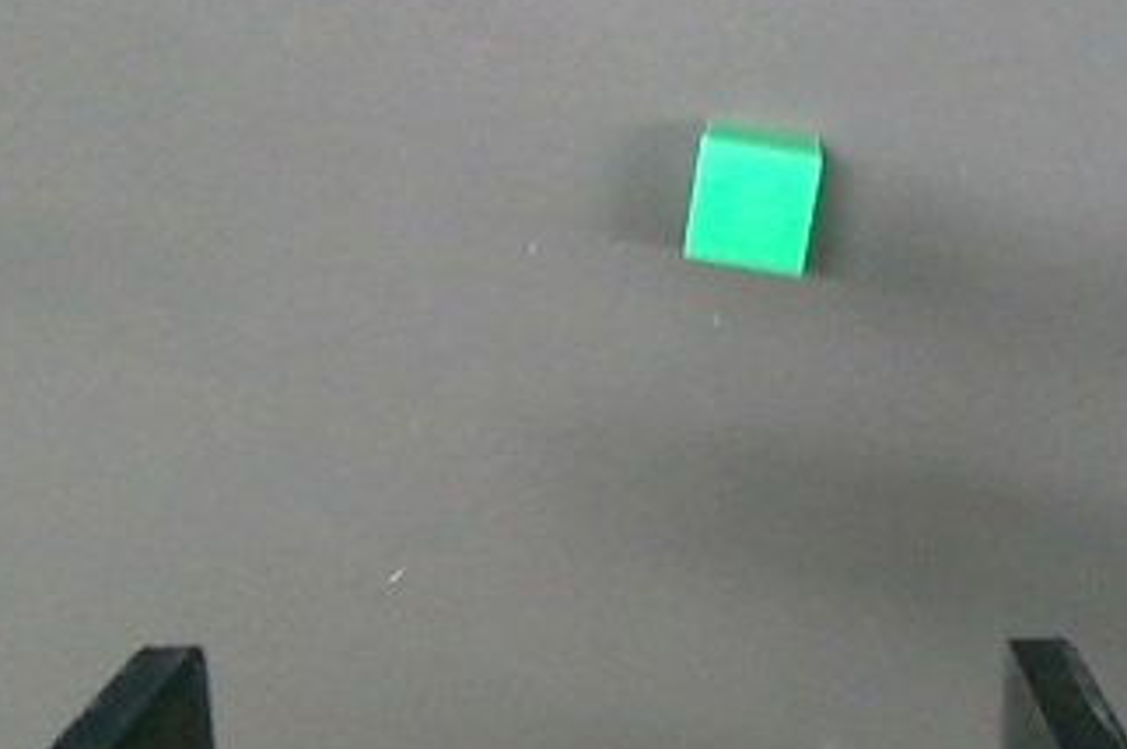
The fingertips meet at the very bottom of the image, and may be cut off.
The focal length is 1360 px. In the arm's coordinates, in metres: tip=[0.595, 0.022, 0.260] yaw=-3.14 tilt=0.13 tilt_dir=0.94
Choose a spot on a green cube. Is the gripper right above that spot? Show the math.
Green cube: at (750, 204)
Going straight down, the gripper lands at: (729, 252)
Offset right in the image ≈ 0.009 m
Offset up in the image ≈ 0.021 m
Image right, in the arm's axes = (cos(yaw), sin(yaw)) = (cos(-3.14), sin(-3.14)) = (-1.000, -0.002)
Image up, in the arm's axes = (-sin(yaw), cos(yaw)) = (0.002, -1.000)
Move = offset right × image right + offset up × image up = 0.009 × (-1.000, -0.002) + 0.021 × (0.002, -1.000) = (-0.009, -0.021) m
Target = tip + move = (0.595, 0.022) + (-0.009, -0.021) = (0.586, 0.001) m
Distance to move = √((-0.009)² + (-0.021)²) = 0.023 m
Lined up (within 0.02 m)? 0.023 ≥ 0.02, so no
